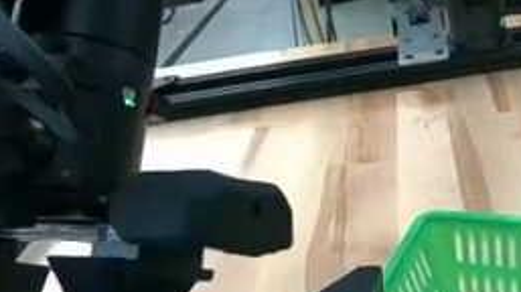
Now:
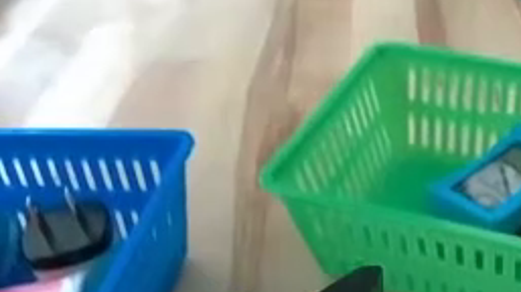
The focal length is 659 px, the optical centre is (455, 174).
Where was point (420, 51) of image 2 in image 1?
[464, 217]
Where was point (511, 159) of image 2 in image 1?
out of view
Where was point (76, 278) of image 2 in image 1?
out of view
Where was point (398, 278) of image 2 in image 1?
out of view
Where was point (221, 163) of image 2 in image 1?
out of view
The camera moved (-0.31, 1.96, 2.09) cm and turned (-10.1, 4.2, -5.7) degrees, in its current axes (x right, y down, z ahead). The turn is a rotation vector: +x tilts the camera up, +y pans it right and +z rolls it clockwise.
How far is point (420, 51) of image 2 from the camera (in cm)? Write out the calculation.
Same point in image 1: (464, 217)
Lens distortion: small
With the camera's turn undone = (464, 217) rotated by (10.1, -4.2, 5.7) degrees = (417, 99)
Shift in y = 99 − 51 = 48 px
Pixels from centre = 99 − 174 = -75 px
Depth = (focal length × move down − pixels from centre × move ahead) ÷ shift = (659 × 1.96 − (-75) × 2.09) ÷ 48 = (1291.64 − (-156.75)) ÷ 48 = 1448.39 ÷ 48 = 30.2 cm
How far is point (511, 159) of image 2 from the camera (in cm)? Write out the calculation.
Same point in image 1: out of view, so can't triangulate
Estimated depth ≈ 28.4 cm
